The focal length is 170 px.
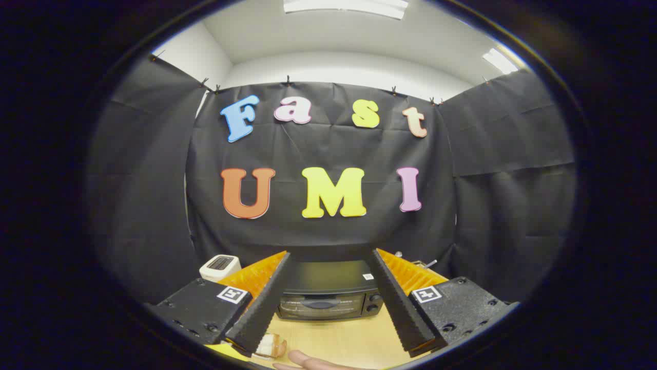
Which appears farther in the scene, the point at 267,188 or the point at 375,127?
the point at 375,127

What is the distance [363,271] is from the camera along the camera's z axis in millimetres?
522

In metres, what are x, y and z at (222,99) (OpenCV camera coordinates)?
(-0.817, -0.776, 0.851)

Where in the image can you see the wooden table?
(334,336)

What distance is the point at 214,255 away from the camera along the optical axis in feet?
2.344

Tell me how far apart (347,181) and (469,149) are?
0.973 metres

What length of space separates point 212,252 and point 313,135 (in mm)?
997

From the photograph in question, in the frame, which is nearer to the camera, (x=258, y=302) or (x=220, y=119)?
(x=258, y=302)

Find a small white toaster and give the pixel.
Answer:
[219,266]

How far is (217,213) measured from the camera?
2.469 feet

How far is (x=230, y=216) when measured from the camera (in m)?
0.770

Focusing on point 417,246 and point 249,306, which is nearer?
point 249,306

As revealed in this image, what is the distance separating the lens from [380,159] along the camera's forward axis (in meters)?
1.010

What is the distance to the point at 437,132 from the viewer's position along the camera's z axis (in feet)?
3.666

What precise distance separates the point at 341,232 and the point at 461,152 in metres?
1.119

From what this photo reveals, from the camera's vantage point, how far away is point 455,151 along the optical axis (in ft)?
3.416

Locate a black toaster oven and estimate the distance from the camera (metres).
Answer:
(328, 295), 0.370 metres

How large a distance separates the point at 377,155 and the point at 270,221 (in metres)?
0.767

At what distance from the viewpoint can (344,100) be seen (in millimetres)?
1044

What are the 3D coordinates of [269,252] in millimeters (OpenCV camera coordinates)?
(-334, 360, 781)
